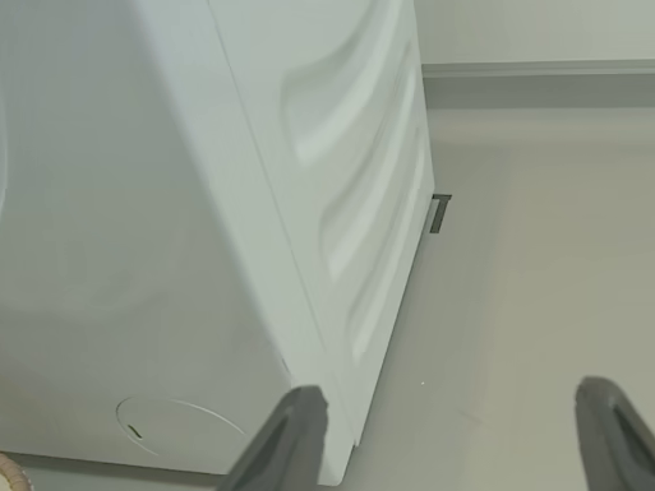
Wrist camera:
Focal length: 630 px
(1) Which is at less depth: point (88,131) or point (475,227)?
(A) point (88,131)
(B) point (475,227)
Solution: (A) point (88,131)
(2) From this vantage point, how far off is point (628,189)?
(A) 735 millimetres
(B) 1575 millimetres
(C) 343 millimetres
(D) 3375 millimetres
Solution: (A) 735 millimetres
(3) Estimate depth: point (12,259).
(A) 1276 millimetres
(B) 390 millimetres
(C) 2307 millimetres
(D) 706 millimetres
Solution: (B) 390 millimetres
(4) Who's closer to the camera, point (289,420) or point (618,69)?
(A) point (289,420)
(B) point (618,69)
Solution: (A) point (289,420)
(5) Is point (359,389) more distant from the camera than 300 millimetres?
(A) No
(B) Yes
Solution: (B) Yes
